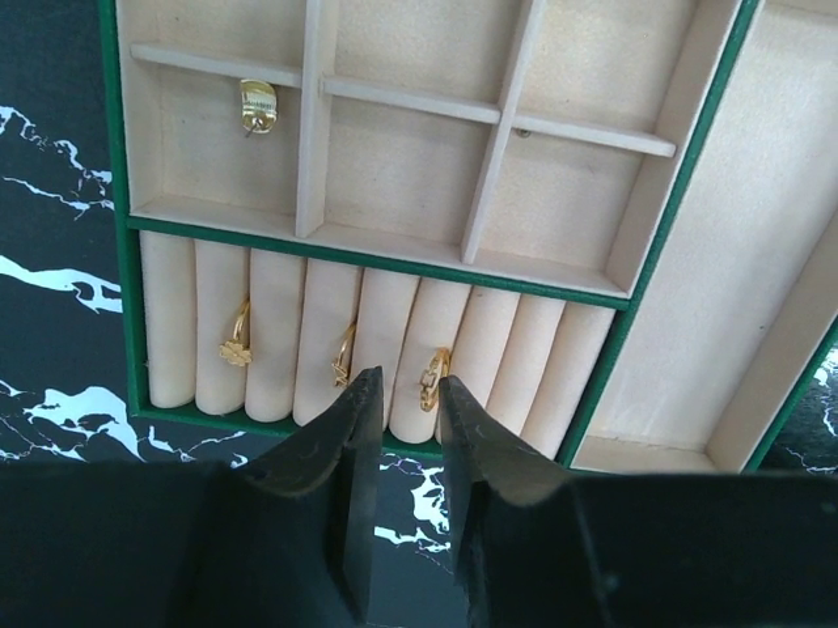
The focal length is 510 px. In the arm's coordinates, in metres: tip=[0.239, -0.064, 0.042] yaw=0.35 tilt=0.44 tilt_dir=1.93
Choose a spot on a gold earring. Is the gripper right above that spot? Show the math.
Gold earring: pixel (258, 105)
Spot straight below the gripper: (415, 361)
Offset right in the picture ≈ -0.044 m
Offset up in the picture ≈ 0.076 m
Picture right, in the arm's axes = (cos(yaw), sin(yaw)) = (cos(0.35), sin(0.35)) = (0.939, 0.343)
Picture up, in the arm's axes = (-sin(yaw), cos(yaw)) = (-0.343, 0.939)
Move = offset right × picture right + offset up × picture up = -0.044 × (0.939, 0.343) + 0.076 × (-0.343, 0.939) = (-0.067, 0.056) m
New position = tip + move = (0.239, -0.064) + (-0.067, 0.056) = (0.172, -0.008) m
Length of the move = √((-0.067)² + 0.056²) = 0.087 m
Lined up (within 0.02 m)? 0.087 ≥ 0.02, so no
